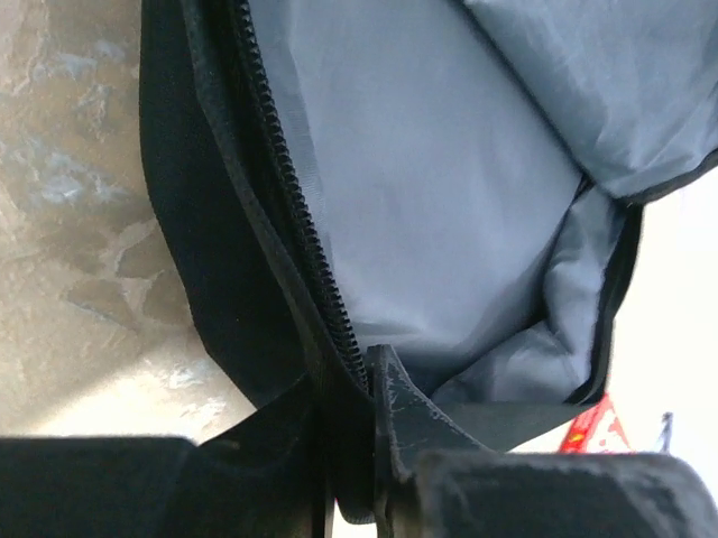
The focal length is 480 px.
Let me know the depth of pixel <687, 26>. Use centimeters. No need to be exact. 23cm
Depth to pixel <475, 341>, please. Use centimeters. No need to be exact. 26cm
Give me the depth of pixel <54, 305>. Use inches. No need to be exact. 5in
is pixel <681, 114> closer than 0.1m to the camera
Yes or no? no
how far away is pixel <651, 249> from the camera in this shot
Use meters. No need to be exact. 0.48m
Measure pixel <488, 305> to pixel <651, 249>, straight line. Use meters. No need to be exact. 0.32m
